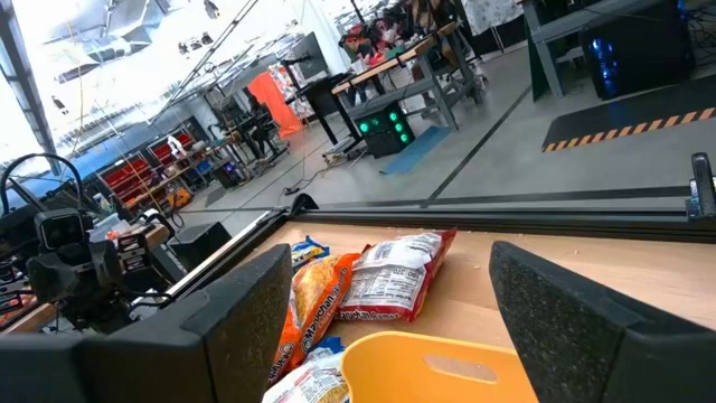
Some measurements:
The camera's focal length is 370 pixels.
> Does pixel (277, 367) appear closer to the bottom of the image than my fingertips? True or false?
true
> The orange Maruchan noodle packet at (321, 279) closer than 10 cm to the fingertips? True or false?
false
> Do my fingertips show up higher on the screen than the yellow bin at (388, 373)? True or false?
true
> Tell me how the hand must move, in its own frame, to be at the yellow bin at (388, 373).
right: 0.9 cm, down: 12.3 cm, forward: 7.7 cm
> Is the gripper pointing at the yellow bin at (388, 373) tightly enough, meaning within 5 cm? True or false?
false
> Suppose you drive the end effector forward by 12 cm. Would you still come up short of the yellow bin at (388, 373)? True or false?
false
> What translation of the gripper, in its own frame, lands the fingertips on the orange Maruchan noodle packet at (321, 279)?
left: 5.0 cm, down: 17.0 cm, forward: 25.5 cm
